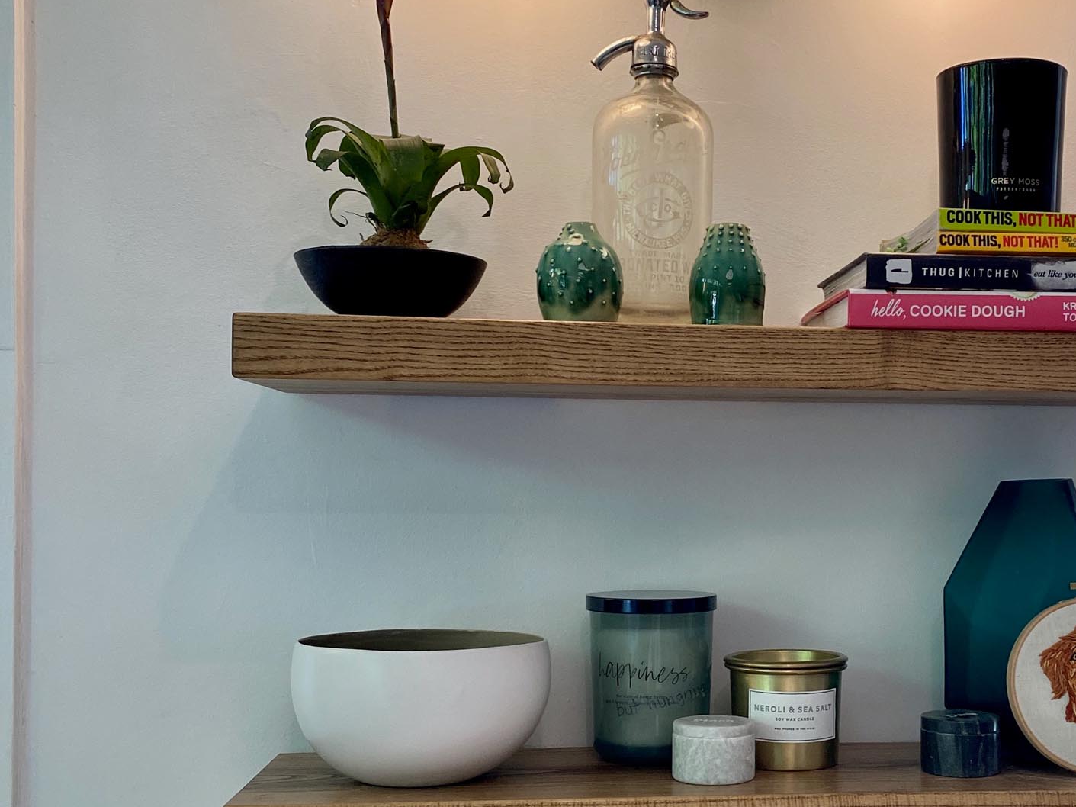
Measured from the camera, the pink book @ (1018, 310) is 46.6 inches away.
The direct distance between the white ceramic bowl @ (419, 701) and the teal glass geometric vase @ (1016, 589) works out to 16.8 inches.
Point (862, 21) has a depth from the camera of 53.5 inches.
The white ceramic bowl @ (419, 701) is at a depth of 45.0 inches.
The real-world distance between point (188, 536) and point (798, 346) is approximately 18.2 inches.
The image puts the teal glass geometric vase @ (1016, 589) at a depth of 50.8 inches.
